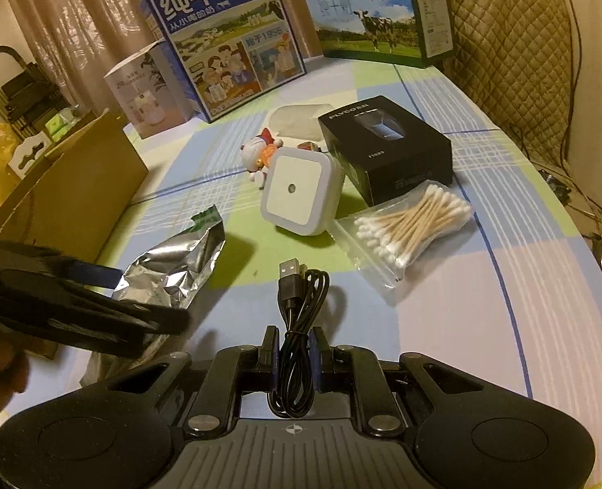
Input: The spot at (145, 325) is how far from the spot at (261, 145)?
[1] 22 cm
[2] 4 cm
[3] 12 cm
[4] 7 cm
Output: 1
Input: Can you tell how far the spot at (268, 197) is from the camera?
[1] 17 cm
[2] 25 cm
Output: 2
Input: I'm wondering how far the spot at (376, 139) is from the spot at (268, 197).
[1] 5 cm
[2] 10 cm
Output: 2
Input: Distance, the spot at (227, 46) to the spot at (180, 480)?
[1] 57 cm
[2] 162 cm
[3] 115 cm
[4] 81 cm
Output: 1
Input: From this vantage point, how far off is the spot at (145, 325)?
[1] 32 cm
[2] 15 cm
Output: 2
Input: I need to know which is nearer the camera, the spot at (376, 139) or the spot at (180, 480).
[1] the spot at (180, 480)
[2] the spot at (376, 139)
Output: 1
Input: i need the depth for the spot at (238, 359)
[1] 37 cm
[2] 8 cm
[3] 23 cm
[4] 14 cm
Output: 2
